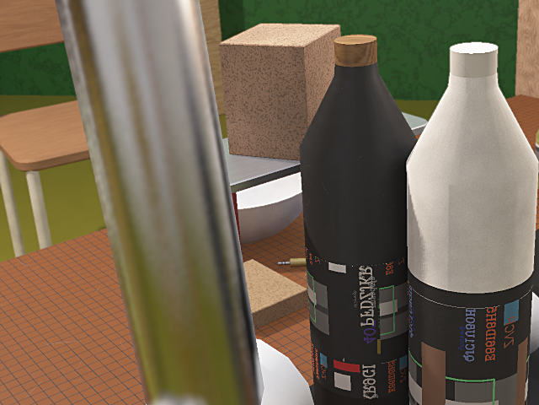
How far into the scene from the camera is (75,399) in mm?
772

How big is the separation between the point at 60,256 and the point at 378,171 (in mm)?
562

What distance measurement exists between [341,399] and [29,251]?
2.039 m

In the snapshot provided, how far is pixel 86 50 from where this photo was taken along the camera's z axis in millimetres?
436

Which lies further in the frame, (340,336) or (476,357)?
(340,336)

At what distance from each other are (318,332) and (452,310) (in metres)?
0.123

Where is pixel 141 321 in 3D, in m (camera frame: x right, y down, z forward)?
(-0.073, 0.067, 0.491)

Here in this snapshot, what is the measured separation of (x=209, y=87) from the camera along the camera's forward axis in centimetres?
46.7

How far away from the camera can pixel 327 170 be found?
0.611 meters

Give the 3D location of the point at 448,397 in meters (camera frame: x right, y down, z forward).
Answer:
(0.128, 0.139, 0.621)

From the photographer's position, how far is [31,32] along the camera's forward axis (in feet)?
7.263

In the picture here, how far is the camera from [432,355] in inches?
24.28

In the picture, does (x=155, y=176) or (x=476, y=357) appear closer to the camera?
(x=155, y=176)

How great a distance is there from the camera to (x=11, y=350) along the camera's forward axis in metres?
0.857

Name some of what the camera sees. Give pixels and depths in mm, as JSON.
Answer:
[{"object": "box", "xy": [274, 86], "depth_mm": 673}]

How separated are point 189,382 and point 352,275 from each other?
181 mm

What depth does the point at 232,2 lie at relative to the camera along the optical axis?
3.786 m

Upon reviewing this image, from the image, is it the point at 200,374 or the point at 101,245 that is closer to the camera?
the point at 200,374
